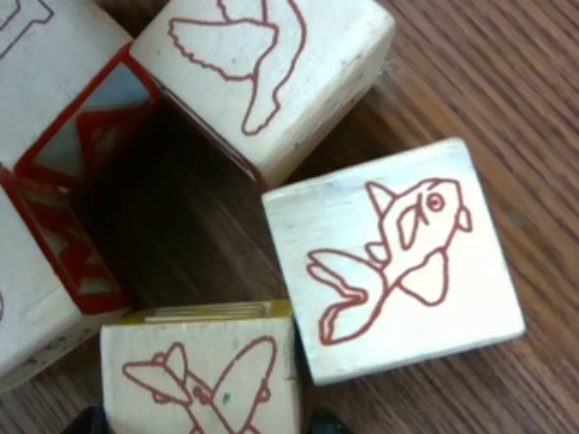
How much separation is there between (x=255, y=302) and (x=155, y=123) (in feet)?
0.140

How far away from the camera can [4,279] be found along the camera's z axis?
0.083 metres

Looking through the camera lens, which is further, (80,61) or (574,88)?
(574,88)

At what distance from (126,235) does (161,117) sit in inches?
1.01

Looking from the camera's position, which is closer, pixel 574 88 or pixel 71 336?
pixel 71 336

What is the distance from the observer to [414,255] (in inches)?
3.24

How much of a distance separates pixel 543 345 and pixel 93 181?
0.094 meters

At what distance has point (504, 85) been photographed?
0.115m

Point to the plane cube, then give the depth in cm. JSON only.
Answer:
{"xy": [204, 421], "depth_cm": 8.0}

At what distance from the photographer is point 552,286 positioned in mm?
112

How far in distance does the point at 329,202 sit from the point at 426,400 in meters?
0.050

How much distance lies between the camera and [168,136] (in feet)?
0.377

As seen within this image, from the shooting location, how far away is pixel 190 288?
112mm

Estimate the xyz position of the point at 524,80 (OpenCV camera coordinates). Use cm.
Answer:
(4.5, -2.6, 11.5)

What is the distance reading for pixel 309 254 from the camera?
82mm

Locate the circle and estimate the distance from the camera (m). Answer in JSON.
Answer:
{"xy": [397, 266], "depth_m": 0.082}

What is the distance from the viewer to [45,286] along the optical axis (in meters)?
0.083

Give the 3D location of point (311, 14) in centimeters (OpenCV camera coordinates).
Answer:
(0.3, -3.0, 8.5)
